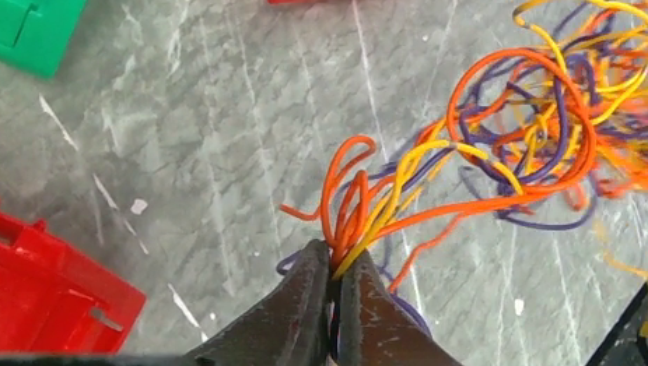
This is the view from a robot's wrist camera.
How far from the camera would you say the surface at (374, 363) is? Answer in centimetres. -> Its depth is about 7.8 centimetres.
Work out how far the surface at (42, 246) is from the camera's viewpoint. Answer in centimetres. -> Depth: 18.5 centimetres.
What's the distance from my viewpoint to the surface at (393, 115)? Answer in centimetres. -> It's roughly 35.4 centimetres from the lens.
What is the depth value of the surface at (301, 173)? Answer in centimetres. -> It's 31.9 centimetres away.
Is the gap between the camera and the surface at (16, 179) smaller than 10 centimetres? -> No
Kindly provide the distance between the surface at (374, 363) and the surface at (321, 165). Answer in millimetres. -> Estimated: 250 millimetres.
